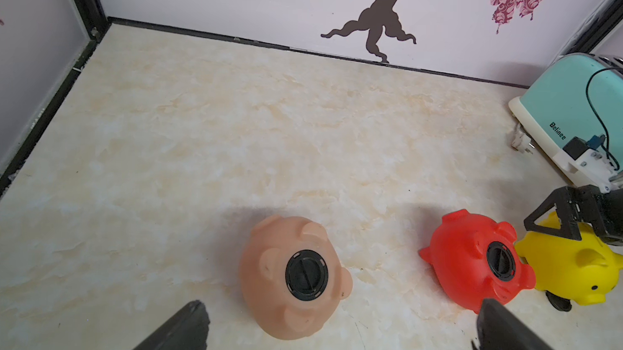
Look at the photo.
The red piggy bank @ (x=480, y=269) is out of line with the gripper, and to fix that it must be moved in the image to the left.
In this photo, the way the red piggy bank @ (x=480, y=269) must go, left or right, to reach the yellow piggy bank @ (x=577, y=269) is right.
